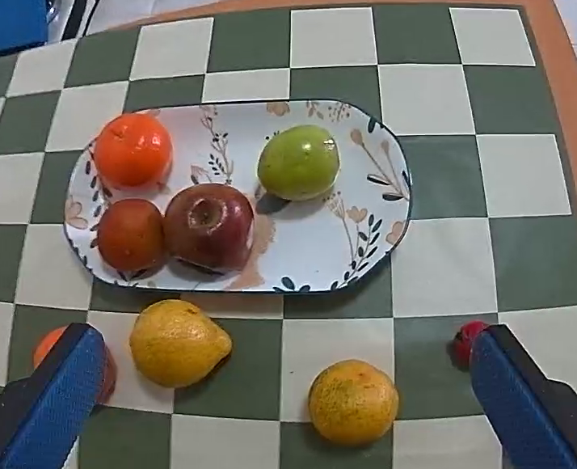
Input: depth of pixel (492, 152)
Measure in centimeters. Round it.
Output: 39
Input: depth of pixel (208, 254)
Measure in centimeters. Round it.
Output: 34
Input: depth of pixel (140, 238)
Measure in centimeters. Round it.
Output: 34
